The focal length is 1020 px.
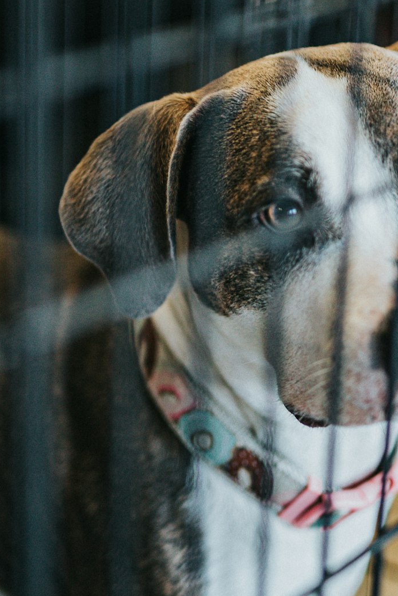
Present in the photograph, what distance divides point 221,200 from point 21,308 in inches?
13.1

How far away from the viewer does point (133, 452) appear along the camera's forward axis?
80 centimetres

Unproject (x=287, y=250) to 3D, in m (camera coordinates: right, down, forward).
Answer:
(0.06, -0.03, 0.66)

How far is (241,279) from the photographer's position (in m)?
0.70

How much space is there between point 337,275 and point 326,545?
17 centimetres

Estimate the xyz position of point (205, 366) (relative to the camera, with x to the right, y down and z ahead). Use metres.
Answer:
(0.00, 0.05, 0.72)

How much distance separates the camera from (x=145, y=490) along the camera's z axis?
31.3 inches

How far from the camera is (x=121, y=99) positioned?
3.45 feet

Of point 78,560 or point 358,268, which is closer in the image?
point 358,268

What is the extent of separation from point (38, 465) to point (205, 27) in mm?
467

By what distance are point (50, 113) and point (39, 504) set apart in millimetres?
934

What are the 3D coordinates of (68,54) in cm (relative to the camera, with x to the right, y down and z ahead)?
(-20, -38, 162)

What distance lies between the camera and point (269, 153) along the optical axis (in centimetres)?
67

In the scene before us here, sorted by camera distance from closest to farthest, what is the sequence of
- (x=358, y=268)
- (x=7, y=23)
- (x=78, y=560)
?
(x=358, y=268), (x=78, y=560), (x=7, y=23)

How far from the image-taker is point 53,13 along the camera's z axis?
209 centimetres

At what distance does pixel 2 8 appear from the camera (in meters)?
2.21

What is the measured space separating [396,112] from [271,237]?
113 millimetres

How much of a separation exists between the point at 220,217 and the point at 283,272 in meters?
0.06

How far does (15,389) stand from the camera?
3.04 feet

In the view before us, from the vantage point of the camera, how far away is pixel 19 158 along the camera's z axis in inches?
28.3

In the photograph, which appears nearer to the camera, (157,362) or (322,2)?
(157,362)

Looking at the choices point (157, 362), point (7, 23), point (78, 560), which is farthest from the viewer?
point (7, 23)

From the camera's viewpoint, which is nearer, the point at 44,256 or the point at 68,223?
the point at 68,223
